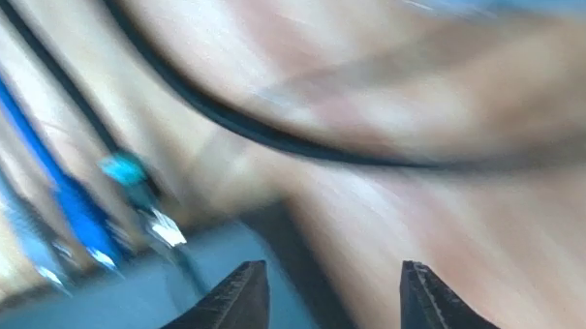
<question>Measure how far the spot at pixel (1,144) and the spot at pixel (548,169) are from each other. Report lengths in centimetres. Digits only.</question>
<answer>20.1</answer>
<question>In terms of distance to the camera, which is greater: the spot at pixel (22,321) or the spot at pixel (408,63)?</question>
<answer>spot at pixel (22,321)</answer>
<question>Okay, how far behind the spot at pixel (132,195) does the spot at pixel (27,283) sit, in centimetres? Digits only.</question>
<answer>6.8</answer>
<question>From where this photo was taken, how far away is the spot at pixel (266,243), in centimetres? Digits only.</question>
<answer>19.9</answer>
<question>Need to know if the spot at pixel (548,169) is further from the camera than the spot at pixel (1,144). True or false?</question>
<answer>False</answer>
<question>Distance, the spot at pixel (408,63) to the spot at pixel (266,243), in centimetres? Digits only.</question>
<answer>7.1</answer>
